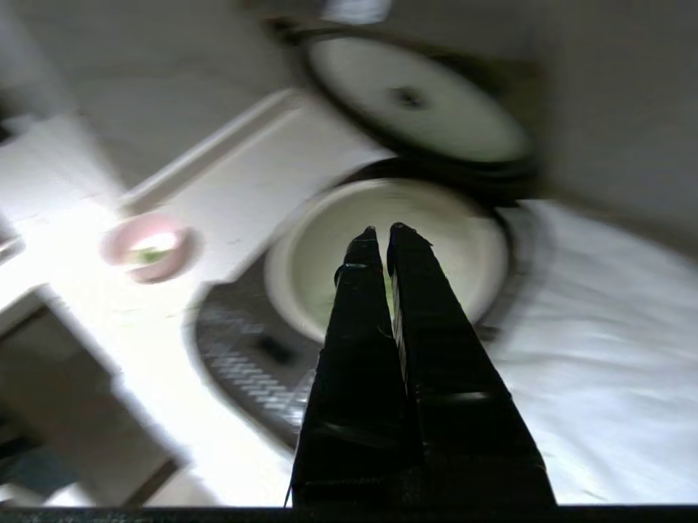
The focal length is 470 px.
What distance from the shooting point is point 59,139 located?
0.813m

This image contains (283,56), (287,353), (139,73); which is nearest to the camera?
(287,353)

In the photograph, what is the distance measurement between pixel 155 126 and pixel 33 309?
0.363m

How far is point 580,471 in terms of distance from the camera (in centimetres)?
47.6

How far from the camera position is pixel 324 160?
2.812 feet

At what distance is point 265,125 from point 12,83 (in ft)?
1.385

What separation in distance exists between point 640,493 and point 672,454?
57 mm

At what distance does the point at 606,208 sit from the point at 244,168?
2.001 feet

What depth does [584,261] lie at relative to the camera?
0.616m

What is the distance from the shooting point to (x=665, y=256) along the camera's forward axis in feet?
1.935

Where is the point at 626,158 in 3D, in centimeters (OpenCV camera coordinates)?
(34.1, -12.6, 57.1)

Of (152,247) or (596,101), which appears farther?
(152,247)

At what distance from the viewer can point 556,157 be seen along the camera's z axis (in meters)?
0.641

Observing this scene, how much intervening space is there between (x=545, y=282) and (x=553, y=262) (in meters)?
0.034

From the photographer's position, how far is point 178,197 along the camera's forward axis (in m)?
0.854

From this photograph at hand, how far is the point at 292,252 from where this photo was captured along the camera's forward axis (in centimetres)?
51.7

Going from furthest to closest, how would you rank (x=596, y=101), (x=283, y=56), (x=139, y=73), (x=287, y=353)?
1. (x=283, y=56)
2. (x=139, y=73)
3. (x=596, y=101)
4. (x=287, y=353)

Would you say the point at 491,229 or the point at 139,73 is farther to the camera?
the point at 139,73

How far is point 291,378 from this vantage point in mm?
391

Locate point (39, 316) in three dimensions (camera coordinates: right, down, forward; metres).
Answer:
(-0.525, 0.093, 0.797)

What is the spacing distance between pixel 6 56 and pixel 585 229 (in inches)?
33.54

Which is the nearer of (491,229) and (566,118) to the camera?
(491,229)

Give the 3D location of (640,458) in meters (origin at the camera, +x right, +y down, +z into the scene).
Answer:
(0.299, 0.203, 0.475)
